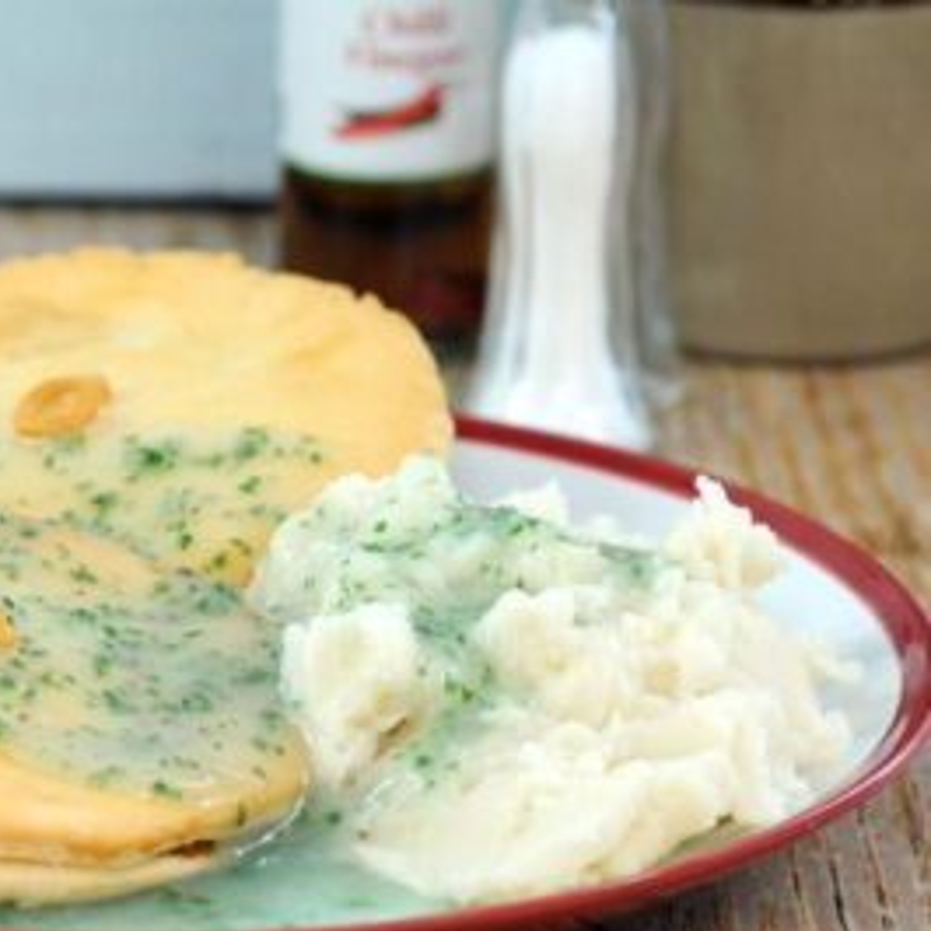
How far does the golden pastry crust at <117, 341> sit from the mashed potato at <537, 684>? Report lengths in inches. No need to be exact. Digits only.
8
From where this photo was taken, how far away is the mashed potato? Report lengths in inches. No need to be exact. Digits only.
29
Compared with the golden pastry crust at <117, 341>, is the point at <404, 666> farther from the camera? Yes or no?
no
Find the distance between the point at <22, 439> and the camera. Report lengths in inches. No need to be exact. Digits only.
34
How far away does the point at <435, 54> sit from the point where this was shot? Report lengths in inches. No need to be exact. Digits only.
41
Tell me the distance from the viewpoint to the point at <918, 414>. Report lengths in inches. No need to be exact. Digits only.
42
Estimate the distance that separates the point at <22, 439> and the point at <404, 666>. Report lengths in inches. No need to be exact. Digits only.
6
